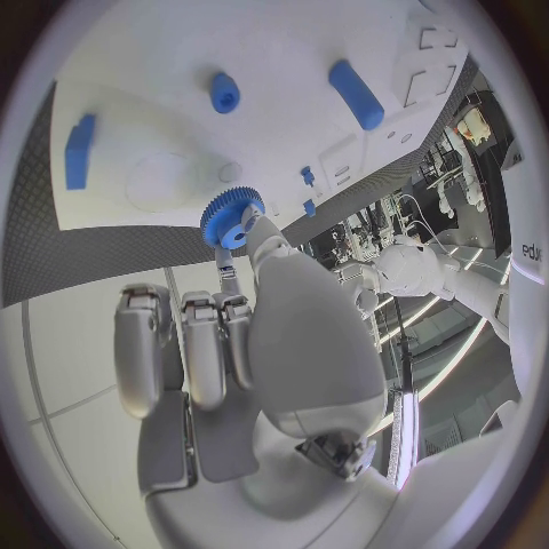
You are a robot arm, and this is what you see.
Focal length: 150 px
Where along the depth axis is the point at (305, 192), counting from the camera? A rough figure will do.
24 centimeters
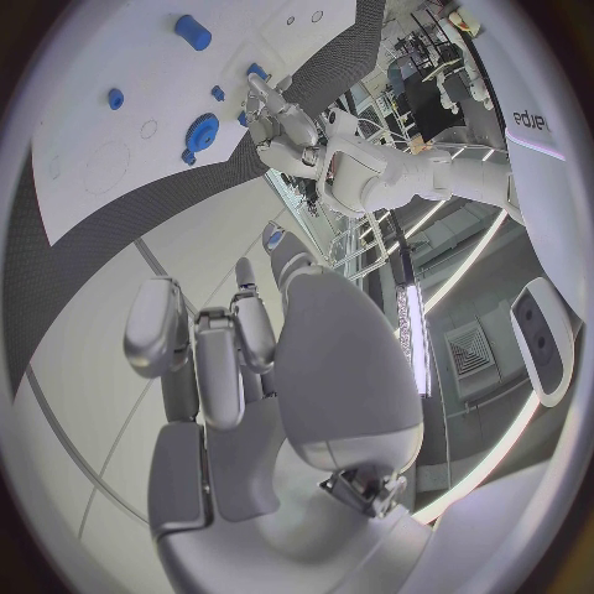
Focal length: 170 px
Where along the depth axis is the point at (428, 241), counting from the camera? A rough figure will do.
297 centimeters
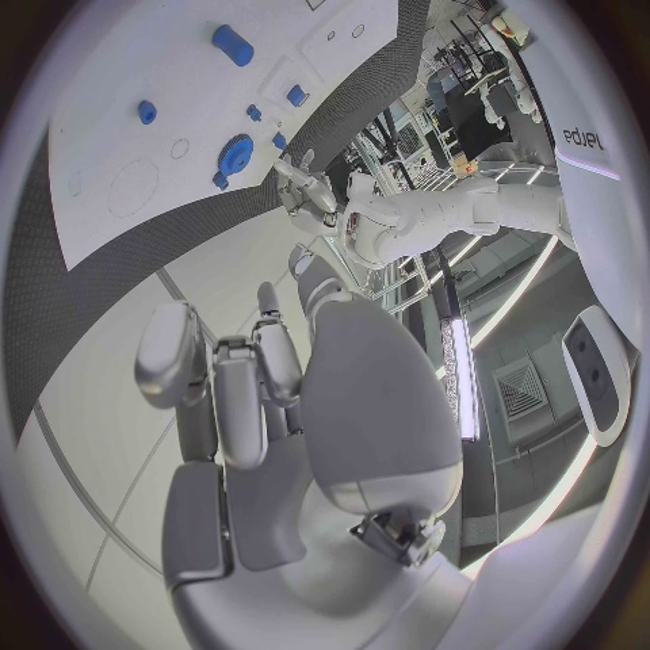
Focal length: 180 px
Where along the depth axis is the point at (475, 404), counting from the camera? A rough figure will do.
44 centimeters
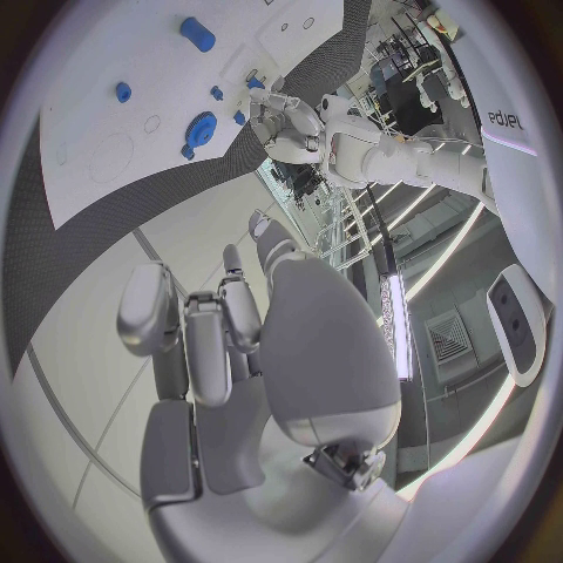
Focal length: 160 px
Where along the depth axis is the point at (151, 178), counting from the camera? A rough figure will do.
22 centimeters
